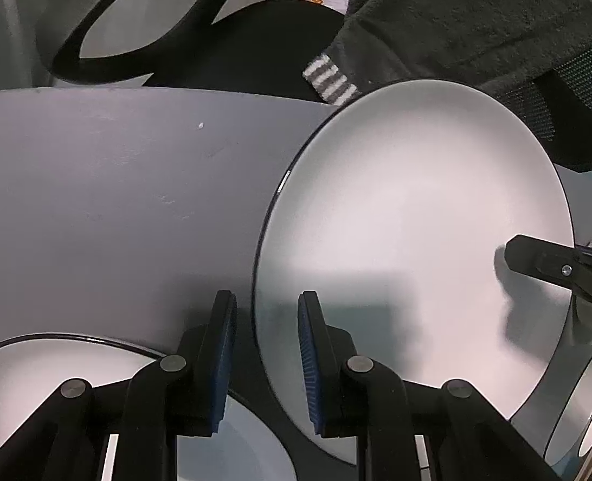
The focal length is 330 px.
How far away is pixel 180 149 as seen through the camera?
0.425ft

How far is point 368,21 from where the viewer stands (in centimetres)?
33.3

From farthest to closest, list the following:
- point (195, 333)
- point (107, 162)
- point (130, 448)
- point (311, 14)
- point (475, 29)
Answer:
point (311, 14) → point (475, 29) → point (107, 162) → point (195, 333) → point (130, 448)

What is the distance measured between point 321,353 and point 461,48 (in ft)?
1.250

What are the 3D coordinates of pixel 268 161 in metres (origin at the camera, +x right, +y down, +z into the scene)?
(-0.012, -0.034, 0.142)

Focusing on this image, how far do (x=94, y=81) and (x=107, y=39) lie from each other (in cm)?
67.1

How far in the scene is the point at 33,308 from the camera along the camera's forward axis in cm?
11.3

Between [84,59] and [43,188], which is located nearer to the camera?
[43,188]

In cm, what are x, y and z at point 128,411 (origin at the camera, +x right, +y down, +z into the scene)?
(-3.4, 3.7, 5.7)

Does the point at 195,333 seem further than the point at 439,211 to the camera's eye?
No

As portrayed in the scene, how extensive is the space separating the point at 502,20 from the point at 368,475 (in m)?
0.397

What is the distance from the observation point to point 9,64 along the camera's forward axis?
41.3 centimetres

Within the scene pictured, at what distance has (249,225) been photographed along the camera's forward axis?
141mm

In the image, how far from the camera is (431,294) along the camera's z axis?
14.6 cm

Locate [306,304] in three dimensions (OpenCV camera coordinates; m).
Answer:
(0.003, 0.020, 0.105)

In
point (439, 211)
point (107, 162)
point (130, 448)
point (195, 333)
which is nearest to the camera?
point (130, 448)

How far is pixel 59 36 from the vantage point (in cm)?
15.9

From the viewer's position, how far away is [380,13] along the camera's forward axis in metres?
0.316

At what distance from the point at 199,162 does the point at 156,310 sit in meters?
0.065

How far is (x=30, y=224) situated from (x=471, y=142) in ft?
0.652

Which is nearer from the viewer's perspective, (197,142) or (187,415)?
(187,415)

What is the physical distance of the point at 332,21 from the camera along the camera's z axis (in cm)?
37.0

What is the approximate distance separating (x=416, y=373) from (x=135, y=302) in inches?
5.19
